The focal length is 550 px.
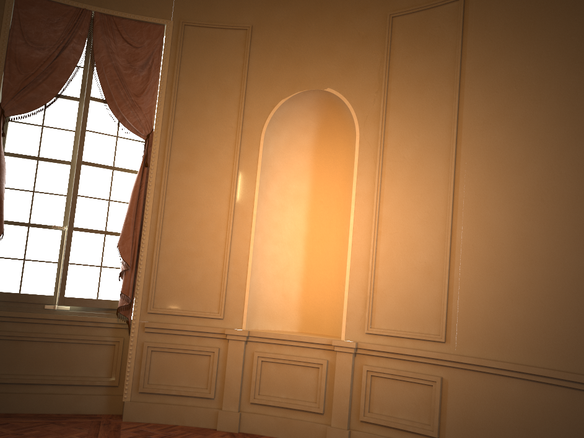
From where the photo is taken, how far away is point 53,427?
4532mm

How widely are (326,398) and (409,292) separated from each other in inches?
45.8

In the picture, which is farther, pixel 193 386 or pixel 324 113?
pixel 324 113

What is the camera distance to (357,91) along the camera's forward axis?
496 centimetres

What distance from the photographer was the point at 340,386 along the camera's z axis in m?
4.51

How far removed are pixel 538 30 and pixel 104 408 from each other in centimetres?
483

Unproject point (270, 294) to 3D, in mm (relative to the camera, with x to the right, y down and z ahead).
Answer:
(-201, 724, 5247)

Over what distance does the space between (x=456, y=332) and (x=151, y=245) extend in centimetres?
283

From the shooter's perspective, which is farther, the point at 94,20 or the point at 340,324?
the point at 94,20

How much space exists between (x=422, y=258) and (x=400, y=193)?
0.59m

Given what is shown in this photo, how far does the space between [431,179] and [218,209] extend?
1974 millimetres

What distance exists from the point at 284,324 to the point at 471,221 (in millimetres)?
2096

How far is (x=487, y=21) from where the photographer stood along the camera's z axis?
4.30 metres

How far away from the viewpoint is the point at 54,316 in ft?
16.6

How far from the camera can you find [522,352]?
3625 mm

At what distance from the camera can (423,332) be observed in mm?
4230

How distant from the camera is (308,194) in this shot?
17.9 ft

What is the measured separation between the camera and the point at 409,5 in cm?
483

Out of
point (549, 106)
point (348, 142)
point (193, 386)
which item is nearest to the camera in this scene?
point (549, 106)

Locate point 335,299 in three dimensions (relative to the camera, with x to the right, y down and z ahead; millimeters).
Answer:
(413, 756, 5116)

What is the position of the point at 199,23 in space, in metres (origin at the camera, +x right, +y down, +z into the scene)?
(-0.89, -1.89, 5.44)

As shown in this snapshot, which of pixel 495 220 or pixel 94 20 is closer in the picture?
pixel 495 220

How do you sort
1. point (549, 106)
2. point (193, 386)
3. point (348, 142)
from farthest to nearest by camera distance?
point (348, 142) > point (193, 386) > point (549, 106)
